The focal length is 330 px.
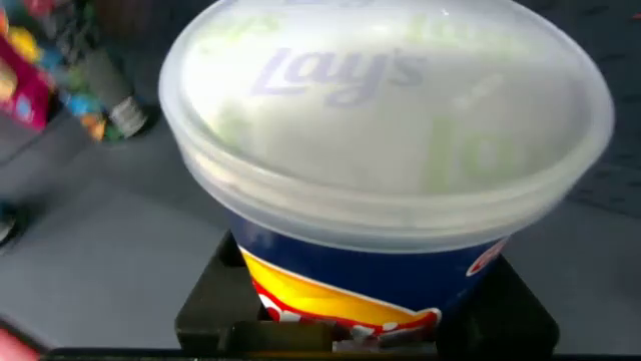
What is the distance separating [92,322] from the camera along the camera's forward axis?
257 mm

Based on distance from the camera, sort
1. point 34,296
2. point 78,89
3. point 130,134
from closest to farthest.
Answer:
point 34,296 → point 78,89 → point 130,134

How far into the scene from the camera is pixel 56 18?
0.274m

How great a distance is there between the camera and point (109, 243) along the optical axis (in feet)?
0.991

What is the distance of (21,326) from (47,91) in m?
0.299

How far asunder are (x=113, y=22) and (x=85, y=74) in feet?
0.399

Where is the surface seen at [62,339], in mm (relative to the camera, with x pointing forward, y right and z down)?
(251, -197, 118)

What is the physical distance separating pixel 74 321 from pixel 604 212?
0.459 m

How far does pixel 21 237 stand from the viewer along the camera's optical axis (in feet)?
1.015

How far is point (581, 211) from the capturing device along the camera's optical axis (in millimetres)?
303

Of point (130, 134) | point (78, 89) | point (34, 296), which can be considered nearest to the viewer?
point (34, 296)

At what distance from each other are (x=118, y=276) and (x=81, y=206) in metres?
0.101

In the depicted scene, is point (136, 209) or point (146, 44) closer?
point (136, 209)

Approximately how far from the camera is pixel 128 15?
38.3 centimetres

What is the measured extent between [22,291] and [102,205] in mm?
92

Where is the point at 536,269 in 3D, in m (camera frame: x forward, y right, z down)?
(0.270, 0.175, 0.070)

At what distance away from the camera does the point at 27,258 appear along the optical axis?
0.969ft

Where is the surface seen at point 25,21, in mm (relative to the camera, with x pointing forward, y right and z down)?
(261, -235, -128)

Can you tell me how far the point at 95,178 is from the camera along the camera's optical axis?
35.1cm

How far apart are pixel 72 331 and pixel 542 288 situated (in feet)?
1.202

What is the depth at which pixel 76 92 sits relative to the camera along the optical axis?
1.049ft

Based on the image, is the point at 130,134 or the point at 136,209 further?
the point at 130,134
